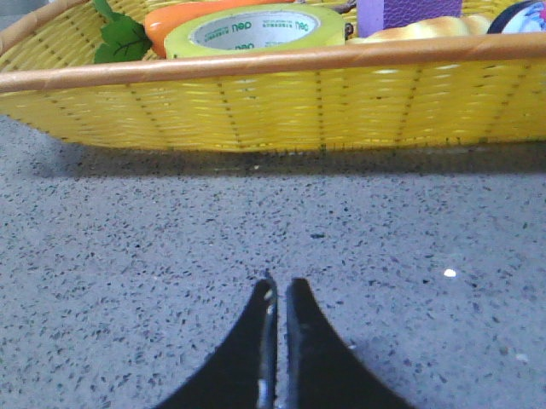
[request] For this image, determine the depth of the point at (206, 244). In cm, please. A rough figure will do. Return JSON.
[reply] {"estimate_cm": 20}
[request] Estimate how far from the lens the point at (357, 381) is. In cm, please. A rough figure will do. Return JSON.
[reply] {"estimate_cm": 7}
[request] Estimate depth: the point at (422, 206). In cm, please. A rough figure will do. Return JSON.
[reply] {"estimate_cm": 20}
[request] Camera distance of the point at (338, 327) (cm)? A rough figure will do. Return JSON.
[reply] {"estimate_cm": 16}
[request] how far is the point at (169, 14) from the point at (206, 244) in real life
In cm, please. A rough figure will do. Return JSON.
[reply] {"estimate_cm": 25}
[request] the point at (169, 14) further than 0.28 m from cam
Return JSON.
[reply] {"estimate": true}
